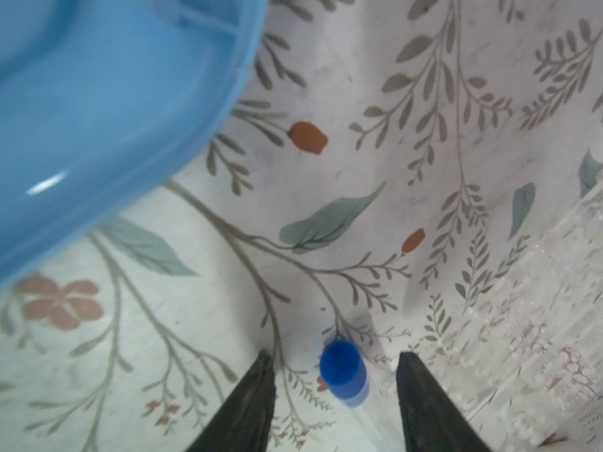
Operator: need width of the blue lid @ (343, 371)
Robot: 1.5 centimeters
Operator: What's the range from the camera to the blue lid @ (343, 371)?
Robot: 9.6 centimeters
